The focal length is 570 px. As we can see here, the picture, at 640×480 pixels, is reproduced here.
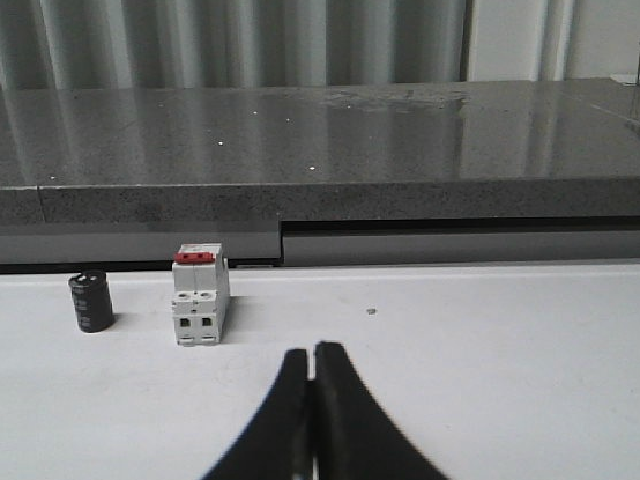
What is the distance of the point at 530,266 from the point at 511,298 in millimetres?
74

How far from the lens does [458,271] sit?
57.7 centimetres

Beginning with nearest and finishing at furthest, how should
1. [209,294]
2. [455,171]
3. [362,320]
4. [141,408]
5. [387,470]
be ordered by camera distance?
[387,470], [141,408], [209,294], [362,320], [455,171]

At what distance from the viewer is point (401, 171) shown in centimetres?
57.4

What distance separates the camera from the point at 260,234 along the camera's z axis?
1.895 feet

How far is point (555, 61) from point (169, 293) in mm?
846

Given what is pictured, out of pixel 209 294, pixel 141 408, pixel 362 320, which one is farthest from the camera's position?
pixel 362 320

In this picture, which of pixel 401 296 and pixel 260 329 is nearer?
pixel 260 329

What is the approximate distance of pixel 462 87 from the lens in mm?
1008

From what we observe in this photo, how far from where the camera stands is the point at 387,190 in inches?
21.48

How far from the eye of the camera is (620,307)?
51.3cm

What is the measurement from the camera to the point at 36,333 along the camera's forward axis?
0.487 m

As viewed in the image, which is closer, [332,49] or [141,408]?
[141,408]

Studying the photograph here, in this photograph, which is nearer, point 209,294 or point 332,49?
point 209,294

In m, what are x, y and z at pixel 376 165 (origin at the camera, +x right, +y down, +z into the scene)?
(0.058, -0.077, 0.592)

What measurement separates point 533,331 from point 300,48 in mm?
728

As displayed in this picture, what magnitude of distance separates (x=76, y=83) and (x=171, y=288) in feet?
2.242

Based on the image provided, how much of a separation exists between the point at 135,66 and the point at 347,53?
38.8 cm

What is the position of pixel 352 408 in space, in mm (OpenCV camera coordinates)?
(5, 26, 87)

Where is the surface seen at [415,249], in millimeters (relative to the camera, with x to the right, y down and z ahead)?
(98, 9, 587)

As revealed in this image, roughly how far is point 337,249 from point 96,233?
9.69 inches

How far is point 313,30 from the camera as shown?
1006mm

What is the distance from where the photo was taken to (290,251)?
1.925ft
